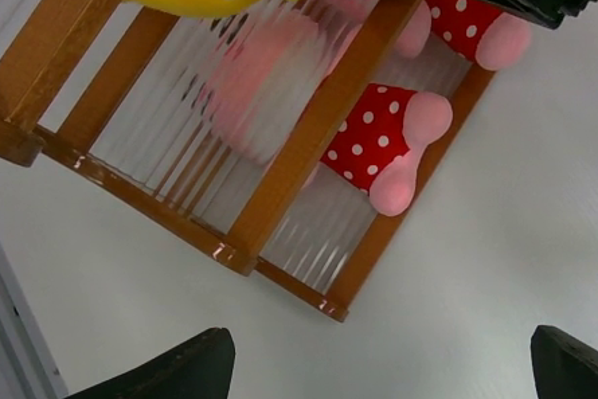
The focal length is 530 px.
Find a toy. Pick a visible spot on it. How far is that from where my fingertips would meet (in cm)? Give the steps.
Where the fingertips would meet: pixel (379, 341), depth ≈ 14.9 cm
Toy: pixel (386, 135), depth ≈ 37.3 cm
Ahead = object depth − fingertip depth = 37.3 − 14.9 = 22.4 cm
Right of the fingertips ≈ 0.6 cm
Down from the fingertips ≈ -11.8 cm
Total distance = √(ahead² + right² + down²) = √(22.4² + 0.6² + (-11.8)²) = 25.3 cm
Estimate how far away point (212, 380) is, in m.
0.134
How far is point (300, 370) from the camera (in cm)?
43.8
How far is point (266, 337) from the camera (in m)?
0.443
